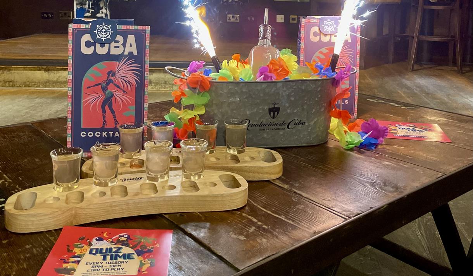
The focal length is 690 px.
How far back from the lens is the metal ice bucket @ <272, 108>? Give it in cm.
122.8 centimetres
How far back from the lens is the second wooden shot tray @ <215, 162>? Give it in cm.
111.5 centimetres
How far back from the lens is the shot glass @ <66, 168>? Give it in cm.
99.4 centimetres
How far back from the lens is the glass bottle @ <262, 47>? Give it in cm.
133.4 centimetres
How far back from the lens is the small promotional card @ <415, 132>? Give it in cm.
138.2 centimetres
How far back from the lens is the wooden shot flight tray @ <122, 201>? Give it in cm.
97.3 centimetres
